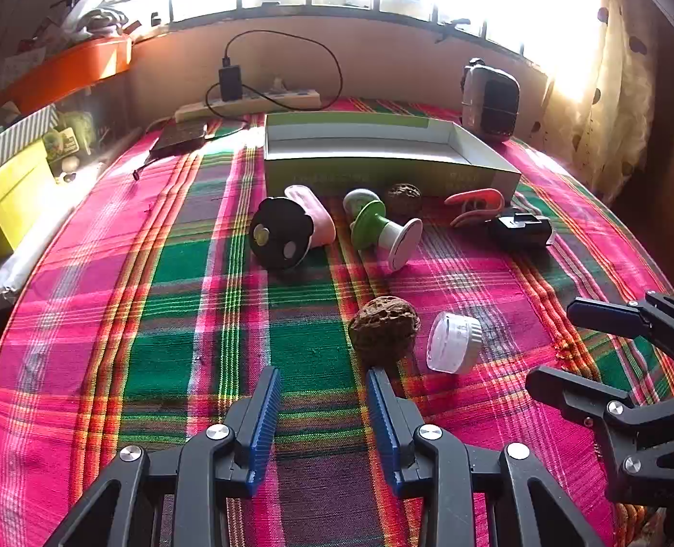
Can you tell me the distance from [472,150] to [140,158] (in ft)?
1.378

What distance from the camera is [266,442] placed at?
8.0cm

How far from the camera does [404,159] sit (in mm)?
220

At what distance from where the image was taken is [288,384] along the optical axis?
0.122 m

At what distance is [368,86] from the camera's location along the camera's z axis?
56.1cm

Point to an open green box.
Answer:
(390, 167)

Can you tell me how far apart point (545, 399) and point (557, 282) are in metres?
0.119

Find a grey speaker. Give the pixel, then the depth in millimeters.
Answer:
[489,102], 373 millimeters

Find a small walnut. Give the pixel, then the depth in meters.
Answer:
[403,198], 0.204 meters

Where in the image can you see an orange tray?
[67,69]

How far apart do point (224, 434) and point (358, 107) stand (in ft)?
1.848

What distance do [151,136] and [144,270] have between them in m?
0.380

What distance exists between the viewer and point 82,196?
0.251 meters

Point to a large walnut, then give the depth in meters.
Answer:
[385,329], 0.119 meters

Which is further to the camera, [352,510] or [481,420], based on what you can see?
[481,420]

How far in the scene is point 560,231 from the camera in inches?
9.55

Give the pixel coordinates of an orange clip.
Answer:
(472, 204)

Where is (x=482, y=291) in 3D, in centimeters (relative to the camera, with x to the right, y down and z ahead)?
(9.1, 1.0, 17.1)

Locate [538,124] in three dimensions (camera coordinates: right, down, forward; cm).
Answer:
(60.2, -46.1, 65.7)

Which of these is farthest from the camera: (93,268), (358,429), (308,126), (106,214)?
(308,126)

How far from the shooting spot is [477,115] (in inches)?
15.38

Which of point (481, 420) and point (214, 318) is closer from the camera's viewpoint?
point (481, 420)

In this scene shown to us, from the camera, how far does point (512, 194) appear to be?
0.254 metres
